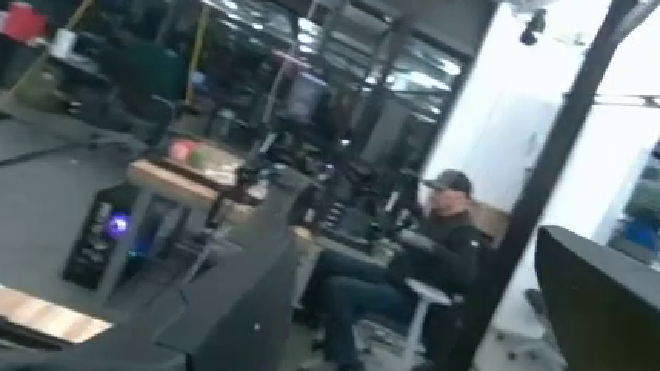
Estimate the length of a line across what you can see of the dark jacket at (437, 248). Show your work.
Real size ≈ 34.7 cm
Edge pixels: (429, 284), (446, 217)
Size in the image = √((446 − 429)² + (284 − 217)²) = 69 px
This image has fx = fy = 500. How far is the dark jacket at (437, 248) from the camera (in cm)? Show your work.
Distance = focal length × real size ÷ size in the image = 500 × 34.7 ÷ 69 = 251.4 cm
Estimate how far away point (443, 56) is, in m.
5.134
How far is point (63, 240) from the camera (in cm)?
287.7
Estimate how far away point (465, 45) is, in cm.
511.4
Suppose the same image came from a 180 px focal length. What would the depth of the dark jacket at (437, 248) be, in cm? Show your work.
Distance = focal length × real size ÷ size in the image = 180 × 34.7 ÷ 69 = 90.5 cm
